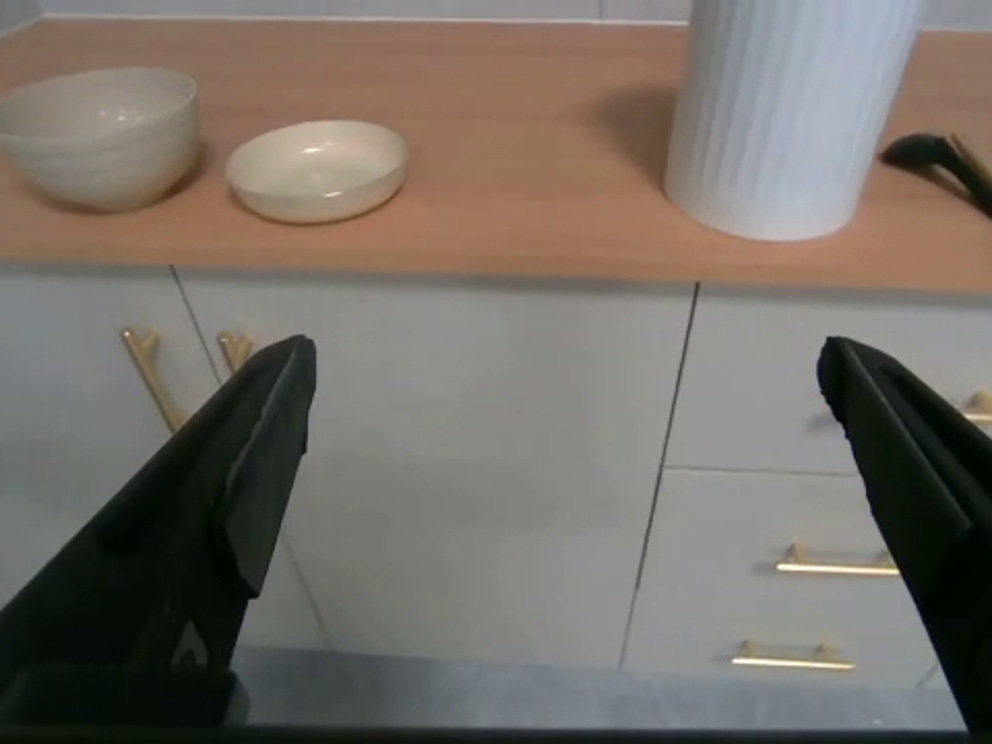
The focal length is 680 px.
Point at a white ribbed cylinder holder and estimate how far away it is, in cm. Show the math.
Pixel: (790, 104)
Endpoints: (679, 94), (883, 127)
Span in the image = sqrt((883 - 679)**2 + (127 - 94)**2) = 207 px
Physical span ~ 12.5 cm
Depth = focal length * physical span / span in the image = 680 * 12.5 / 207 = 41.1 cm
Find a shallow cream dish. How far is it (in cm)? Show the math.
Pixel: (319, 168)
Endpoints: (226, 172), (406, 172)
Span in the image = 406 - 226 = 180 px
Physical span ~ 12.3 cm
Depth = focal length * physical span / span in the image = 680 * 12.3 / 180 = 46.5 cm
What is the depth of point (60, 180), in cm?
42.6
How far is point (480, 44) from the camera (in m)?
0.78
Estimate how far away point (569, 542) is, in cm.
66.3
